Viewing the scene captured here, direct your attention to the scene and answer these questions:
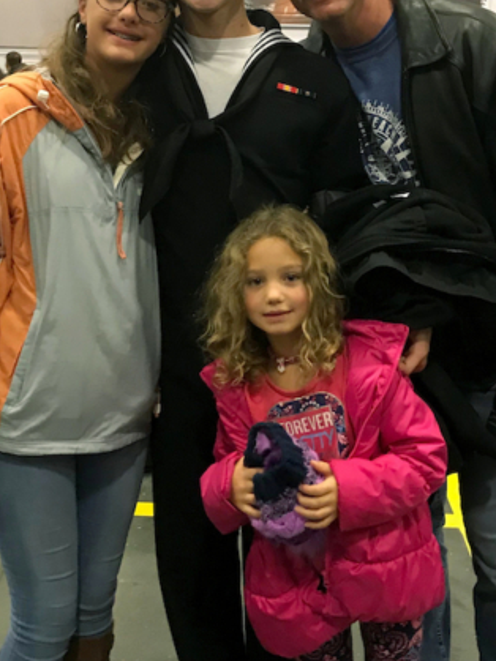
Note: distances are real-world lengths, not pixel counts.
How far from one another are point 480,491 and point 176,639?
29.9 inches

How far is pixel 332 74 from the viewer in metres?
1.87

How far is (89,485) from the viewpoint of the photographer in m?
1.97

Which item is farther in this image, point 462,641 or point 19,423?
point 462,641

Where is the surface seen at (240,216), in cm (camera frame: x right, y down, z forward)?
(-1, -23, 183)

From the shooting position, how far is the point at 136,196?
1.87 m

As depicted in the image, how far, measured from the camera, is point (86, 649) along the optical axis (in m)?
2.06

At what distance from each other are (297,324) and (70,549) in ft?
2.20

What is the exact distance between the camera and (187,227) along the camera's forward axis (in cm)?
188

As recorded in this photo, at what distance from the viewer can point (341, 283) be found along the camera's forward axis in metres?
1.79

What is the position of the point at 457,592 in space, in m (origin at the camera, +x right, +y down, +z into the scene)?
(0.70, 0.88, 3.25)

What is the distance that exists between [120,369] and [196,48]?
68 cm

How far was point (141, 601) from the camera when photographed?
314 centimetres

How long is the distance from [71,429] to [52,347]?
0.56 ft

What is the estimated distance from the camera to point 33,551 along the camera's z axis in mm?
1903

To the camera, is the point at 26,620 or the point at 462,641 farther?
the point at 462,641

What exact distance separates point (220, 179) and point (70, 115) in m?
0.32

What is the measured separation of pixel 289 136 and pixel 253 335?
0.40 metres

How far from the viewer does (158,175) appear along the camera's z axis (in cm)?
178

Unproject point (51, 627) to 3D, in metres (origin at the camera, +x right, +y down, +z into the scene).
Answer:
(-0.40, 0.60, 1.96)
